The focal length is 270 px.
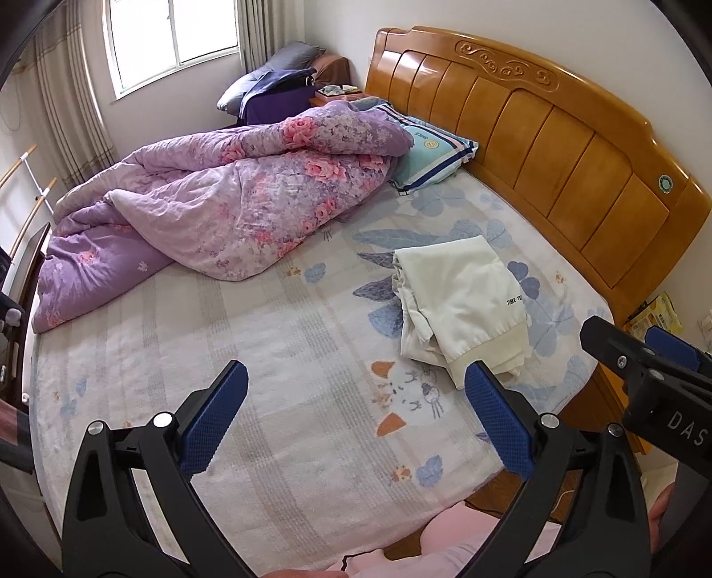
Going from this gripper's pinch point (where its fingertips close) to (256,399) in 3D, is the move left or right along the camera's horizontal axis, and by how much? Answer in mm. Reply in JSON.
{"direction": "left", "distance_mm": 247}

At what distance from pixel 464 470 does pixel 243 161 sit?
123.8 centimetres

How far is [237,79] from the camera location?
9.388 ft

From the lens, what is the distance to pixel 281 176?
0.89 meters

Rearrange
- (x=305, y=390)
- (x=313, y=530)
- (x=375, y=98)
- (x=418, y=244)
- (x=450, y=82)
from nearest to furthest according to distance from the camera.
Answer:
(x=313, y=530) → (x=305, y=390) → (x=418, y=244) → (x=450, y=82) → (x=375, y=98)

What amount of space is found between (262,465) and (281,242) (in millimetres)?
657

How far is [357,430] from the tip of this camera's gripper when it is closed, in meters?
0.54

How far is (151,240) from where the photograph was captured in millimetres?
792

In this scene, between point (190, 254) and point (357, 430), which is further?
point (190, 254)

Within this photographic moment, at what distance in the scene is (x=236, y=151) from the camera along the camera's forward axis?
943mm

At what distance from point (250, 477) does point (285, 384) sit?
253 millimetres

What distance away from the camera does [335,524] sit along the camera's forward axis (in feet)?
1.48

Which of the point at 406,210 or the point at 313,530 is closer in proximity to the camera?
the point at 313,530

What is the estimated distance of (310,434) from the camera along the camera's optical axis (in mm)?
574

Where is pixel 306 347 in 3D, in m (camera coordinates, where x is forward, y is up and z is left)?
(0.700, -0.136, 0.130)

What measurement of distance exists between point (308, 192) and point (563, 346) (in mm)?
1023

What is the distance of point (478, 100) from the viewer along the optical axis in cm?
125.0

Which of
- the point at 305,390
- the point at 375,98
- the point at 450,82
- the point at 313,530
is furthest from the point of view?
the point at 375,98

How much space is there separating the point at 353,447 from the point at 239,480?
0.939 ft

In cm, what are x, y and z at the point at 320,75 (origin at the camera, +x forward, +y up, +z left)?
(246.0, 253.8, 42.9)

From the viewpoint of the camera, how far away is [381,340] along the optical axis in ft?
2.36

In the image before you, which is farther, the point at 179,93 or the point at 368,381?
the point at 179,93

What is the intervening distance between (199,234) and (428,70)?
6.089 feet

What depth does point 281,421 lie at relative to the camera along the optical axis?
1.923 feet

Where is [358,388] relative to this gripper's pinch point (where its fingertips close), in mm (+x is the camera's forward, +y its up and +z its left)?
(514, -193, -4)

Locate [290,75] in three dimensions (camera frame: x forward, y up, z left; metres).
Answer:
(2.285, 2.407, 0.730)

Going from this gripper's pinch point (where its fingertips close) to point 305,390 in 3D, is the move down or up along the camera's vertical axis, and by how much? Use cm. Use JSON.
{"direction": "down", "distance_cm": 19.6}
